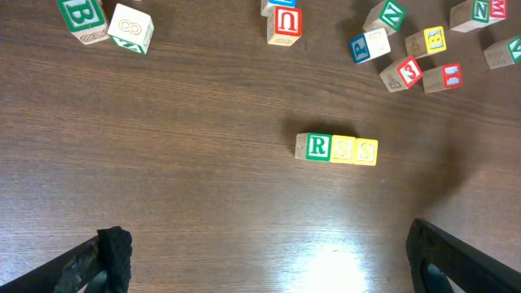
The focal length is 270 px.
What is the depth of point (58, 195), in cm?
25.6
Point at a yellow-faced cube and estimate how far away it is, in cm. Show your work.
Position in the image: (343, 146)
Edges: (342, 163), (345, 135)
Apparent span = √((345 − 342)² + (163 − 135)²) = 28 px
Physical span ≈ 3.1 cm
Depth = focal length × physical span / apparent span = 270 × 3.1 / 28 = 29.9 cm
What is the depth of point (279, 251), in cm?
31.7
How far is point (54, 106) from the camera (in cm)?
25.3
